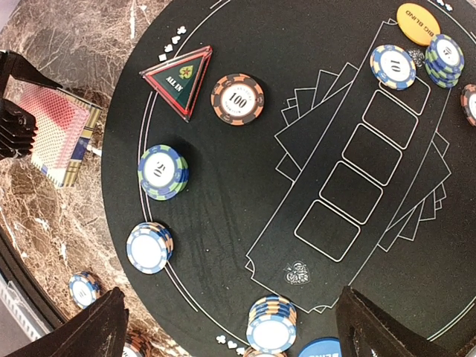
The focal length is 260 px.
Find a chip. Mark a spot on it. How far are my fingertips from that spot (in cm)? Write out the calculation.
Where the fingertips would meet: at (231, 308), depth ≈ 9.4 cm
Chip: at (236, 94), depth ≈ 19.1 cm
Ahead = object depth − fingertip depth = 19.1 − 9.4 = 9.7 cm
Right of the fingertips ≈ 0.4 cm
Down from the fingertips ≈ -11.7 cm
Straight-line distance = √(ahead² + right² + down²) = √(9.7² + 0.4² + (-11.7)²) = 15.2 cm
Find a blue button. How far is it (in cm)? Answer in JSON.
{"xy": [323, 347], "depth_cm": 18.0}
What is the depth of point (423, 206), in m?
0.17
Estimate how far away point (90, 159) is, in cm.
23.2
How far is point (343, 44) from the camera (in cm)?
18.5
